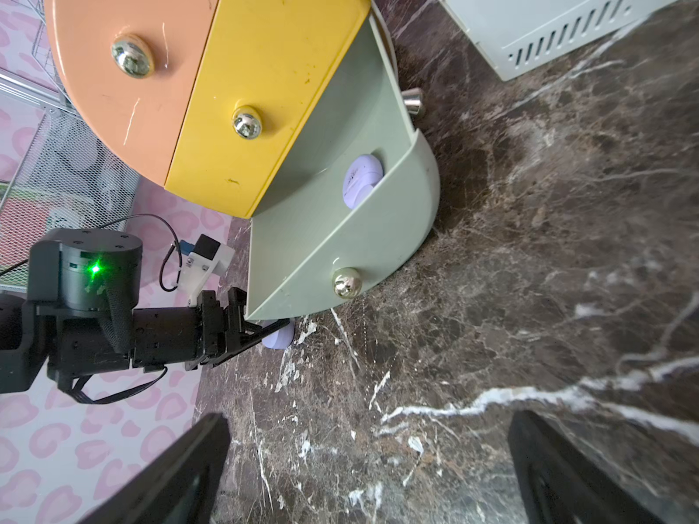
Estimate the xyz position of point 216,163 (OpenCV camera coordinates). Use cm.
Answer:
(-11.5, -8.0, 26.2)

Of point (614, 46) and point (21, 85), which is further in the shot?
point (21, 85)

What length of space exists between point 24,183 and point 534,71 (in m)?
0.89

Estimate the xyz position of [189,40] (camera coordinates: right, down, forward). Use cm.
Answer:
(-10.3, -13.4, 19.6)

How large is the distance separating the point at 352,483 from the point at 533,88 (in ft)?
1.03

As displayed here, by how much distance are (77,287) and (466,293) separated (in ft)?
1.03

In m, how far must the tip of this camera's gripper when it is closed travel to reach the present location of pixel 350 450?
0.19

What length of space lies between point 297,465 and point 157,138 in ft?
1.06

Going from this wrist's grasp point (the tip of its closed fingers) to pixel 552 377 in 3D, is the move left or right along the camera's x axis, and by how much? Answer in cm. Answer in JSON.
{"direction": "right", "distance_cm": 10.1}

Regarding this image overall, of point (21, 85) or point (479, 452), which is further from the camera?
point (21, 85)

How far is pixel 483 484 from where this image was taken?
164 mm

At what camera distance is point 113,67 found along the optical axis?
0.20m

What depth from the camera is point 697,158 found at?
0.398ft

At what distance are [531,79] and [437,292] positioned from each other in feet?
0.50

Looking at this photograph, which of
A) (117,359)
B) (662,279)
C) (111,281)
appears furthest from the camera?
(117,359)

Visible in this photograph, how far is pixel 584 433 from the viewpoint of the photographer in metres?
0.13

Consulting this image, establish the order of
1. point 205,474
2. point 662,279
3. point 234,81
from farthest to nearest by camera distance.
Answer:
point 234,81
point 662,279
point 205,474

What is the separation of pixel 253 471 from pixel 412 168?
1.399 feet

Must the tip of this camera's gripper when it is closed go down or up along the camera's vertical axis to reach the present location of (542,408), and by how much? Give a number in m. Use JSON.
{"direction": "down", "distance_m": 0.021}

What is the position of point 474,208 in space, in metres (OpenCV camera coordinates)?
(0.091, -0.036, 0.208)

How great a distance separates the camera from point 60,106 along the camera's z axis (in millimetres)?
693

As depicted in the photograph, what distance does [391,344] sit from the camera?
24.5 centimetres

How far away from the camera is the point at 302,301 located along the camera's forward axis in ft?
0.83

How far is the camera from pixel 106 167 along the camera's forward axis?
677 millimetres

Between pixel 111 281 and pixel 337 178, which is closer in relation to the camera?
pixel 111 281

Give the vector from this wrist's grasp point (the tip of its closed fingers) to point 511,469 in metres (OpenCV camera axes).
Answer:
(0.083, 0.054, 0.059)

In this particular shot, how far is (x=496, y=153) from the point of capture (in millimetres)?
203
